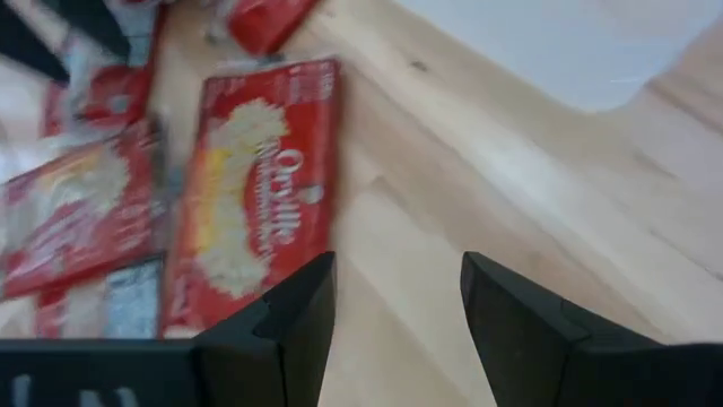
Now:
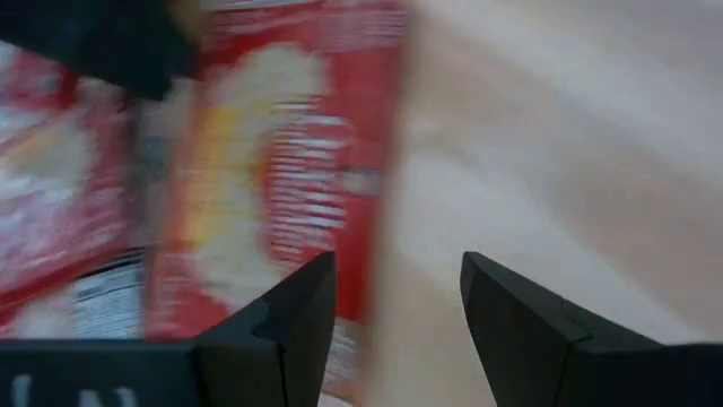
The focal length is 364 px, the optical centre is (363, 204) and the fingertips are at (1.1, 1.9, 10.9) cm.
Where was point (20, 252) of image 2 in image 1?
[69, 249]
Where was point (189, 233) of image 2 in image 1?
[195, 238]
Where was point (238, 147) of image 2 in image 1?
[228, 176]
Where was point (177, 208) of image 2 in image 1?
[186, 219]
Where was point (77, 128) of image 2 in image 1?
[113, 156]
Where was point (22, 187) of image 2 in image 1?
[72, 197]
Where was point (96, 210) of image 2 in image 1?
[129, 221]
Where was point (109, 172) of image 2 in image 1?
[138, 191]
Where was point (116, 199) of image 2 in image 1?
[144, 213]
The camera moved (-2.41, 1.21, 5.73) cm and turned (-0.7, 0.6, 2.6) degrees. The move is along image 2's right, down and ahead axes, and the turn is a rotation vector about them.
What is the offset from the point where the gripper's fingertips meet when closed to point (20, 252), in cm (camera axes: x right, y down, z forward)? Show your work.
Match in image 1: (69, 249)
Lens distortion: small
With the camera's turn undone = (69, 249) rotated by (0.7, -0.6, -2.6) degrees = (65, 258)
Shift in x = 65 − 20 = 45 px
Pixels from centre = 65 − 363 = -298 px
Depth = (focal length × move right − pixels from centre × move ahead) ÷ shift = (364 × (-2.41) − (-298) × 5.73) ÷ 45 = (-877.24 − (-1707.54)) ÷ 45 = 830.3 ÷ 45 = 18.5 cm
Right of the camera ≈ -17.7 cm
Down from the camera ≈ 2.5 cm
Offset = (right, down, depth) − fingertips = (-17.7, 2.5, 18.5) − (1.1, 1.9, 10.9) = (-18.8, 0.6, 7.6) cm
If I closed now, would that point be between the fingertips? no
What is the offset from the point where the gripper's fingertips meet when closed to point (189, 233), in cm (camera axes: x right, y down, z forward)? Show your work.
Match in image 1: (195, 238)
Lens distortion: small
With the camera's turn undone = (195, 238) rotated by (0.7, -0.6, -2.6) degrees = (192, 241)
Shift in y = 241 − 233 = 8 px, too small to triangulate
Estimated depth ≈ 16.4 cm
Right of the camera = (x − centre x) × depth ÷ focal length = (189 − 363) × 16.4 ÷ 364 = -7.8 cm
Down from the camera = (y − centre y) × depth ÷ focal length = (233 − 204) × 16.4 ÷ 364 = 1.3 cm
Offset = (right, down, depth) − fingertips = (-7.8, 1.3, 16.4) − (1.1, 1.9, 10.9) = (-8.9, -0.6, 5.5) cm
If I closed now, would that point be between the fingertips? no
